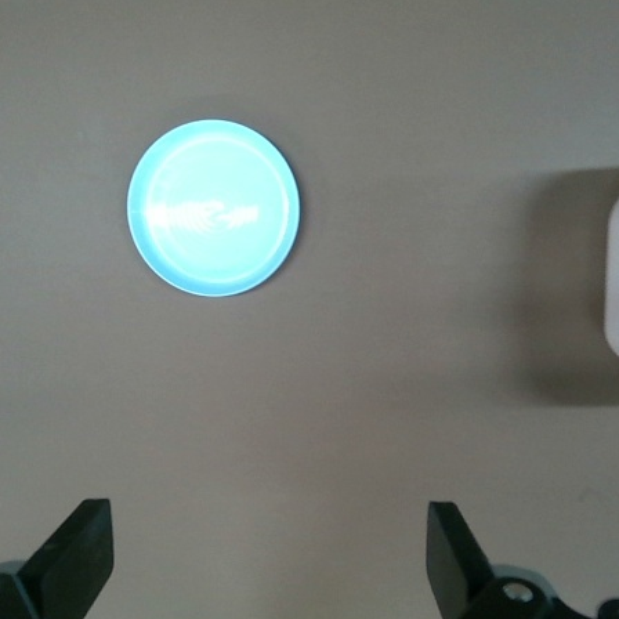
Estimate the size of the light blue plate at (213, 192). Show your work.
Actual size ≈ 18.5 cm
Edges: (213, 120), (213, 296)
Size in the image = 296 - 120 = 176 px
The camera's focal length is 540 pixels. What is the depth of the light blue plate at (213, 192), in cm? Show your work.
Distance = focal length × actual size / size in the image = 540 × 18.5 / 176 = 56.8 cm
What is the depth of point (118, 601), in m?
0.664
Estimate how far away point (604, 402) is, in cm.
59.3
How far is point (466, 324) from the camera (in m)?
0.589
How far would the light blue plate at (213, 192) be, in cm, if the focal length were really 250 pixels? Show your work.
Distance = focal length × actual size / size in the image = 250 × 18.5 / 176 = 26.3 cm
